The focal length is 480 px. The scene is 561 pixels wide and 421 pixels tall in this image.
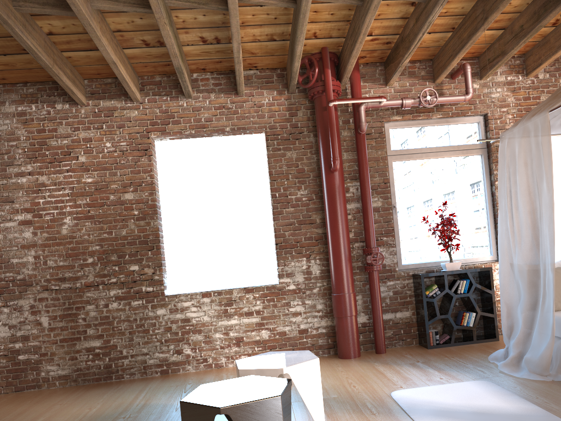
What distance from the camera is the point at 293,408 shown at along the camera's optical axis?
11.9 feet

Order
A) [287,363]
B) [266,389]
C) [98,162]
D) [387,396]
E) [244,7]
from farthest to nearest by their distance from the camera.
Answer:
1. [98,162]
2. [244,7]
3. [387,396]
4. [287,363]
5. [266,389]

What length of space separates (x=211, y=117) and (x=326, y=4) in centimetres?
184

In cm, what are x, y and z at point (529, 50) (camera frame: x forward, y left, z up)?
(586, -299, 191)

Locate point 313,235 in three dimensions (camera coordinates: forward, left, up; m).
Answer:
(5.61, -0.39, -0.29)

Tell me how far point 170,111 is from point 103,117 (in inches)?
29.1

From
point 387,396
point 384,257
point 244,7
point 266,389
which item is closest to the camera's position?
point 266,389

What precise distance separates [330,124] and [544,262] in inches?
101

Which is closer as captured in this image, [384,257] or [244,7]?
[244,7]

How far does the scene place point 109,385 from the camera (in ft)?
16.9

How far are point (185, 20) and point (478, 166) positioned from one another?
12.2ft

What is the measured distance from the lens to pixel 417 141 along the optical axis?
5887 mm

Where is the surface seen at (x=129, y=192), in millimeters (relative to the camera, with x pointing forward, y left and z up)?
(5556, 1693, 196)

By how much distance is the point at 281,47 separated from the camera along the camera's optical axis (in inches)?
209

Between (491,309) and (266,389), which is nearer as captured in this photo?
(266,389)

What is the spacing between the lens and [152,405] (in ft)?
13.7

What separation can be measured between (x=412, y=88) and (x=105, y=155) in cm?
364

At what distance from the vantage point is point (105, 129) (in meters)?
5.63

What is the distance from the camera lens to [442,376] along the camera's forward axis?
13.4 feet

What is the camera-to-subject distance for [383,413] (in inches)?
130

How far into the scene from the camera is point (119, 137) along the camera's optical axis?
562cm

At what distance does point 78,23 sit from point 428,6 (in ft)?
10.2

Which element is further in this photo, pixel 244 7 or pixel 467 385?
pixel 244 7
